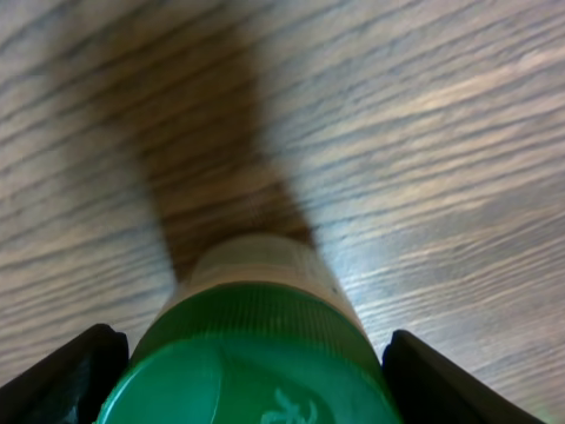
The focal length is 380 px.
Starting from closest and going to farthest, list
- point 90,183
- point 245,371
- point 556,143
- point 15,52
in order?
1. point 245,371
2. point 15,52
3. point 90,183
4. point 556,143

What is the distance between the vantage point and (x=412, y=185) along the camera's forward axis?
15.4cm

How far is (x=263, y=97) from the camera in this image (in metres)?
0.13

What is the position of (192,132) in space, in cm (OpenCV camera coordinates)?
(-3.1, -2.7, 12.7)

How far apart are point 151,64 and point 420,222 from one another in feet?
0.39

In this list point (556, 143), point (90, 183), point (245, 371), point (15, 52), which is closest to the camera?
point (245, 371)

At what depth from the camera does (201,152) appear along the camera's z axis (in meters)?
0.13

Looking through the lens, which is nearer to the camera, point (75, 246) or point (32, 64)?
point (32, 64)

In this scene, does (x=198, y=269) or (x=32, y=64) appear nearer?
(x=32, y=64)

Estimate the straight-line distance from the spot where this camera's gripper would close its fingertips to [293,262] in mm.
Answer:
44

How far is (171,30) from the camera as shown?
11.1cm

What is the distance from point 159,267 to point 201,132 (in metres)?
0.06

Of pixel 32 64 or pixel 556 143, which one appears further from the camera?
pixel 556 143

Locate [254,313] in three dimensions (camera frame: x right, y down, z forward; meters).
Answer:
(-0.006, 0.021, 0.080)

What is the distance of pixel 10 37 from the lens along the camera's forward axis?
103 millimetres

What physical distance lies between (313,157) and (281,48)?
0.04m

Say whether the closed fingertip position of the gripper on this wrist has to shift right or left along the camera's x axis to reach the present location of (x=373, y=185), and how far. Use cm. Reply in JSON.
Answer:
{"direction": "right", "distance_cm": 4.4}

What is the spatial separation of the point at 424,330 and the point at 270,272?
4.97 inches

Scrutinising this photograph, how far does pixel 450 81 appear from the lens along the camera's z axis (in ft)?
0.45

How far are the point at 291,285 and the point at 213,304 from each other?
2.3 centimetres

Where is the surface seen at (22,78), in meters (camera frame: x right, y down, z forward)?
(-0.079, -0.041, 0.109)

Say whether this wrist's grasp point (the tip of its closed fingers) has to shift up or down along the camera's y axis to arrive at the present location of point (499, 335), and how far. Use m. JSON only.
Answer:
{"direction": "down", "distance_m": 0.031}

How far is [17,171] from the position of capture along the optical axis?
12.1 centimetres

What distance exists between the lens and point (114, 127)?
12.1 cm

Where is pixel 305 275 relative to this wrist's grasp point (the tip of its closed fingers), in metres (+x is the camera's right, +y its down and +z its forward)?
(0.016, -0.014, 0.031)

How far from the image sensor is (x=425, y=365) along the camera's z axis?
0.08 m

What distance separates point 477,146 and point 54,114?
150 mm
